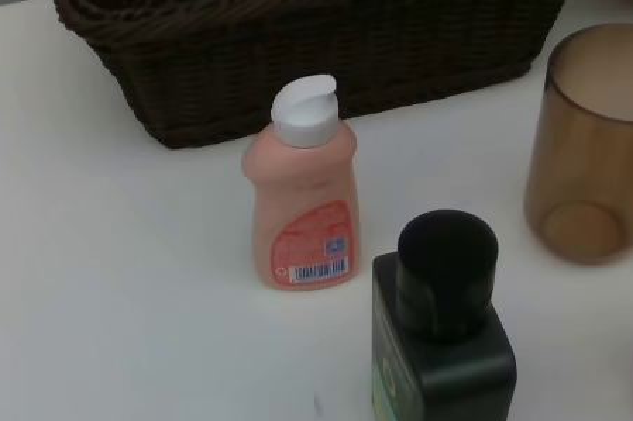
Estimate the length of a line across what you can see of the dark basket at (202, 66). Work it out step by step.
True size ≈ 25.0 cm
Edge pixels: (112, 72), (525, 72)
Size in pixels = 525 - 112 = 413 px
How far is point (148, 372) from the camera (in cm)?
43.0
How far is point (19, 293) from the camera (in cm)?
46.4
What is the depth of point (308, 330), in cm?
44.0
